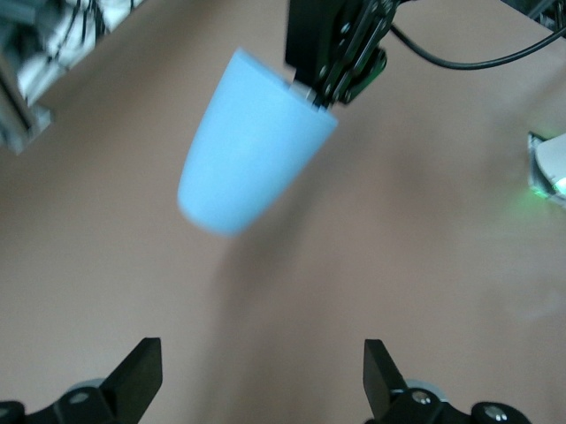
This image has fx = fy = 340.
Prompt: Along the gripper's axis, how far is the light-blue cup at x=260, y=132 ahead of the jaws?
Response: 99 mm

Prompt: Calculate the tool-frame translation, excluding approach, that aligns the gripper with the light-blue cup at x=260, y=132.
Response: left 9 mm and up 116 mm

